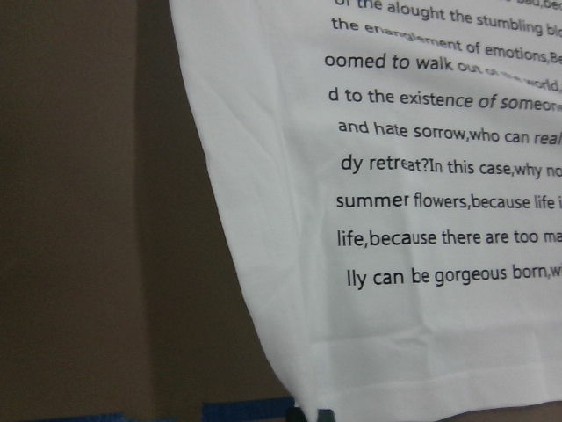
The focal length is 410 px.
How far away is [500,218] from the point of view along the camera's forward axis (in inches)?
10.38

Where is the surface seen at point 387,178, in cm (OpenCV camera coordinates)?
(6.5, -2.1, 24.8)

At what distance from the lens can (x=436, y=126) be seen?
0.264 meters

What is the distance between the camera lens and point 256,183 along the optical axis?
199 millimetres

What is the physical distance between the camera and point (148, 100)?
22.4cm

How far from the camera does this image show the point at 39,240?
0.655 feet

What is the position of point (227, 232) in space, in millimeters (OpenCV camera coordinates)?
(-24, 9, 184)

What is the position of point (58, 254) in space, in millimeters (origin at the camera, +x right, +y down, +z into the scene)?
(-110, 20, 201)

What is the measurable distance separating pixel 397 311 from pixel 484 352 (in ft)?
0.200

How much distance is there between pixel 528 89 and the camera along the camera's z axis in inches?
11.04

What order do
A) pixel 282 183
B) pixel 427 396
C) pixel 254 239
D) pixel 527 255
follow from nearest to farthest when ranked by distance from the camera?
pixel 254 239 → pixel 282 183 → pixel 427 396 → pixel 527 255

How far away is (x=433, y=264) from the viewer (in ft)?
0.807

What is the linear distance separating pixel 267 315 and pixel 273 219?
0.048m

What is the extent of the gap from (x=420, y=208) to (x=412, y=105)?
0.223ft

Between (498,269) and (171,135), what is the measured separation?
214mm

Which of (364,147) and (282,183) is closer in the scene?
(282,183)

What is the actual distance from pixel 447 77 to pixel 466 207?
86 millimetres

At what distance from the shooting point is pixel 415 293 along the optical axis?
240mm

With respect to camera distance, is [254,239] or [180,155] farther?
[180,155]

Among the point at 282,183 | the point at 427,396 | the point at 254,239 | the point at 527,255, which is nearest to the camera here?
the point at 254,239

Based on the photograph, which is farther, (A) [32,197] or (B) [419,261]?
(B) [419,261]

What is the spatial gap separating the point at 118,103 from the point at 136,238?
0.074 meters

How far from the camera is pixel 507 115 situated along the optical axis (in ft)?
0.903
